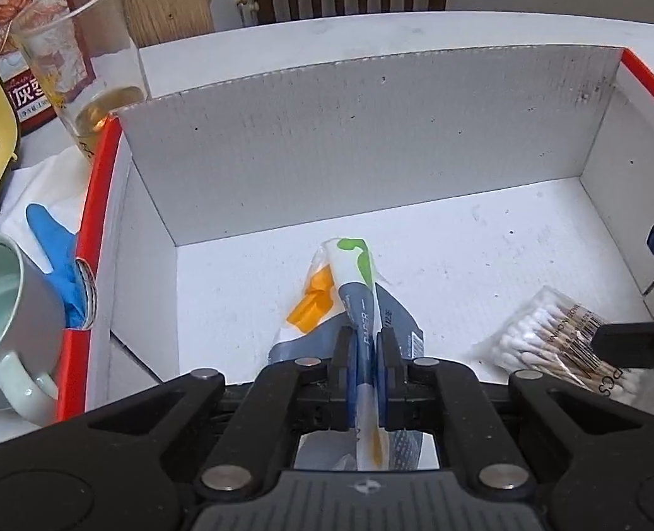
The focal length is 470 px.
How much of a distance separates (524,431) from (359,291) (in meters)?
0.091

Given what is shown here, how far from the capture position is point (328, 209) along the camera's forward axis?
0.280 m

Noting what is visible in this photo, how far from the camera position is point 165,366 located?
22.1 cm

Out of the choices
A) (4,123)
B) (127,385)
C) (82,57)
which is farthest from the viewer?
(4,123)

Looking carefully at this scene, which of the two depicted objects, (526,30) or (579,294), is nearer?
(579,294)

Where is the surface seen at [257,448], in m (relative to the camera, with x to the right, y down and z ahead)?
(-0.011, 0.029, 0.071)

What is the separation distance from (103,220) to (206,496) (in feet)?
0.472

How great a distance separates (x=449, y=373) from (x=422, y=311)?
14.6 cm

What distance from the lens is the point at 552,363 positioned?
20.3 centimetres

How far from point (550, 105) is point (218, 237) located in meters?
0.212

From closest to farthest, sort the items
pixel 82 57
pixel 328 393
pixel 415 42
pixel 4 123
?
pixel 328 393 < pixel 82 57 < pixel 4 123 < pixel 415 42

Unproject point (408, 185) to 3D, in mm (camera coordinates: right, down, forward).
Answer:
(48, -47, 274)

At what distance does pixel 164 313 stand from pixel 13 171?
241mm

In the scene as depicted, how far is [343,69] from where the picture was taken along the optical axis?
207 mm

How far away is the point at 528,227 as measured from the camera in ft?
0.893

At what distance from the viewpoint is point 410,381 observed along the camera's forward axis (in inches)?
4.48

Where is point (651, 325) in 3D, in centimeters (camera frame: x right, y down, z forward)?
(10.4, 2.2, 12.5)

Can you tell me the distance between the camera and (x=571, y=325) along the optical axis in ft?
0.691

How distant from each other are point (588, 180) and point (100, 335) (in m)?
0.296

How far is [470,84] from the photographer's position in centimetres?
22.1

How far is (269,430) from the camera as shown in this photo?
0.255 feet

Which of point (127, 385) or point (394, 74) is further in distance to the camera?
point (394, 74)

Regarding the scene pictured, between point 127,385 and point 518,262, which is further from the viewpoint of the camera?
point 518,262
